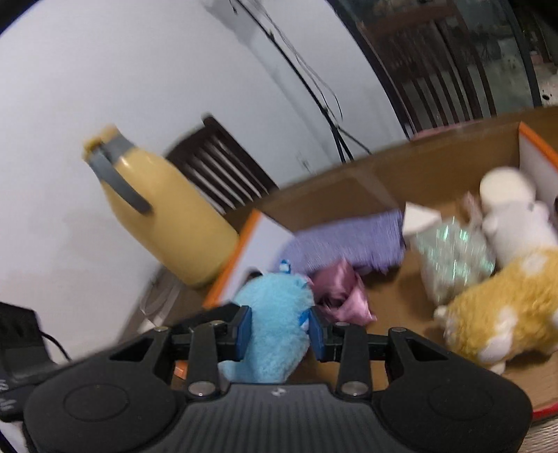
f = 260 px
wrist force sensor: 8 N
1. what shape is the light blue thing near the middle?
It's rounded, roughly like an egg or a ball.
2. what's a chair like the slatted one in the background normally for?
Sitting on
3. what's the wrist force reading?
8 N
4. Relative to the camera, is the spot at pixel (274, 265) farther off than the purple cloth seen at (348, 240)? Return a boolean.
true
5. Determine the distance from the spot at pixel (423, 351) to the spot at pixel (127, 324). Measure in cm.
around 67.5 centimeters
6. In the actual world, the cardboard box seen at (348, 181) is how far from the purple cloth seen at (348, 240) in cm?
around 6.6 centimeters
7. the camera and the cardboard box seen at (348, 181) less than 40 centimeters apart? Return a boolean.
true
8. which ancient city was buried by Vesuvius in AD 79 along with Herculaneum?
Pompeii was buried by that eruption.
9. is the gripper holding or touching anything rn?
Yes, it looks to have the rounded light blue object between its black fingers.
